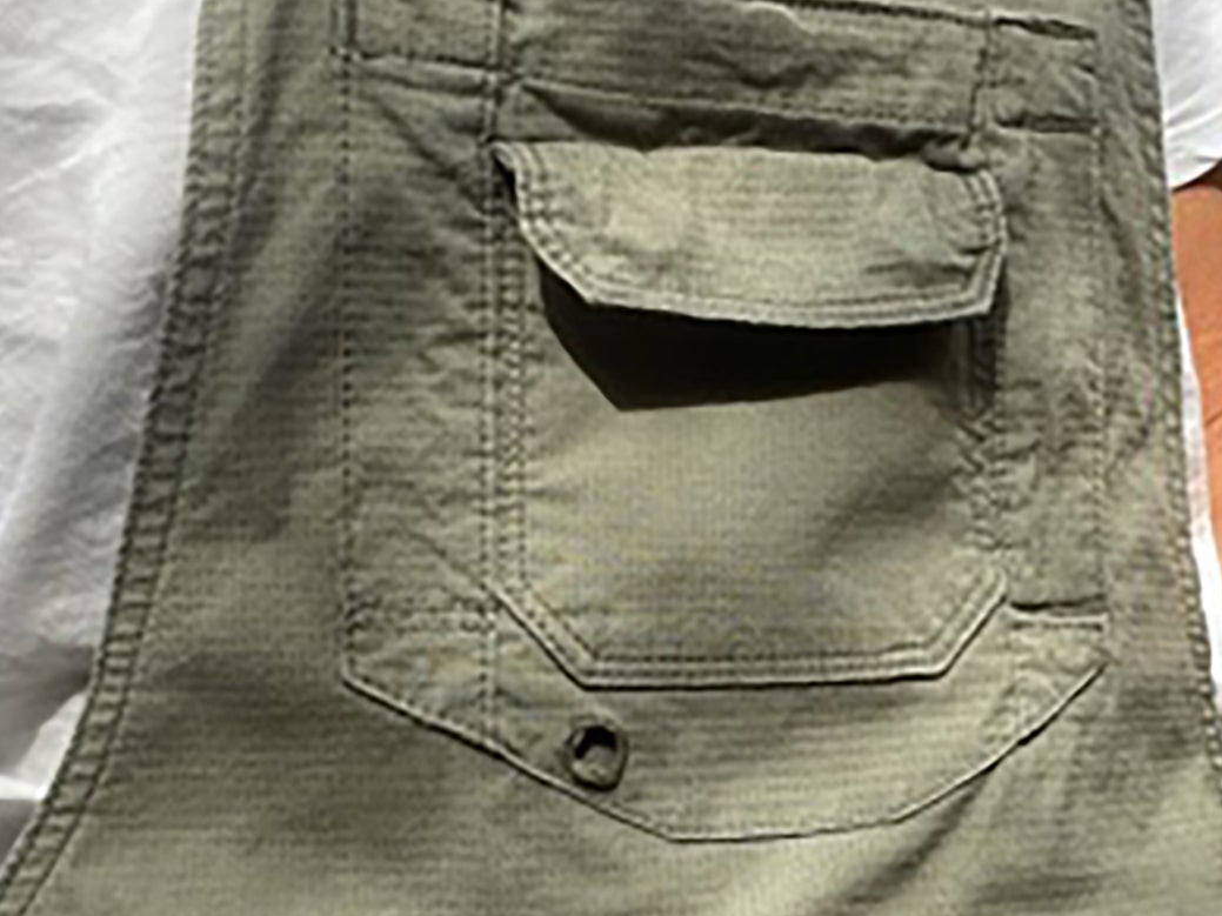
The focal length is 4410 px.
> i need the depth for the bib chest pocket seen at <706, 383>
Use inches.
Approximately 42.8 in
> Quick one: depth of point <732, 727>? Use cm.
Approximately 106.8 cm
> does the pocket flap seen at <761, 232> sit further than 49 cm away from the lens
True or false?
True
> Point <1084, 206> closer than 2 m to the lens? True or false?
True
